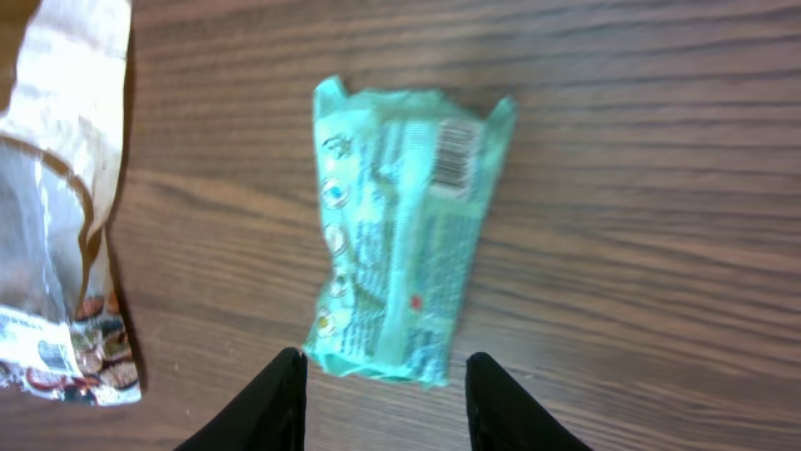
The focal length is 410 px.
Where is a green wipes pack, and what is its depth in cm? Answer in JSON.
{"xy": [409, 154], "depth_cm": 14.7}
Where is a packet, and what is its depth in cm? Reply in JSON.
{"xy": [65, 346], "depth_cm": 21.5}
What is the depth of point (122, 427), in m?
0.268
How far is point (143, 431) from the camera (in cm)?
26.4
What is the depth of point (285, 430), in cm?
8.0
